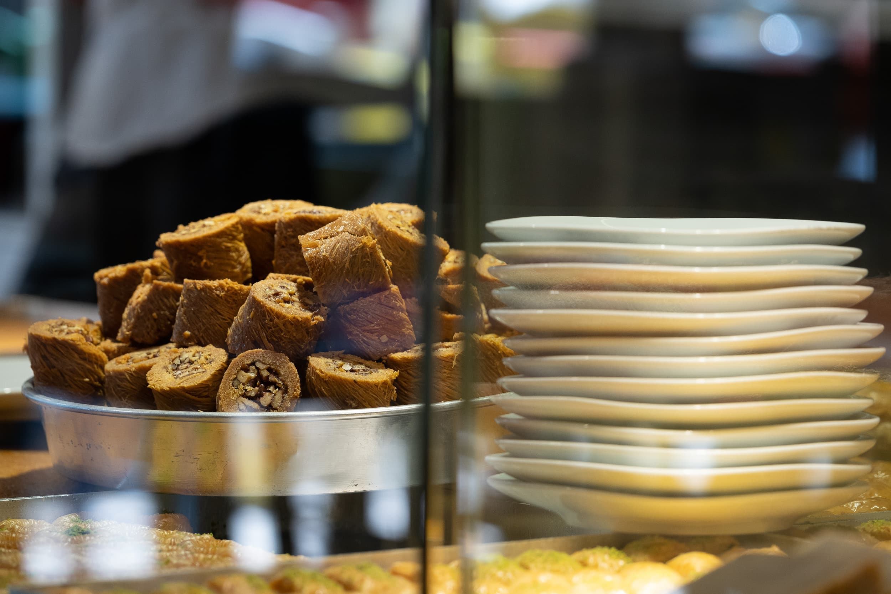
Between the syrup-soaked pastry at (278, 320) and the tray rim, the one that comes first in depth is the tray rim.
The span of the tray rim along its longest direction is 27.6 centimetres.
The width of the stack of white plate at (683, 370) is 17.8 centimetres.
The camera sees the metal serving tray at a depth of 66.5 centimetres.
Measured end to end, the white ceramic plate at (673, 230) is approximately 18.8 centimetres.
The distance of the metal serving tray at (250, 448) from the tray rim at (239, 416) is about 2.0 centimetres.
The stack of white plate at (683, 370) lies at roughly 55.6 centimetres from the camera.
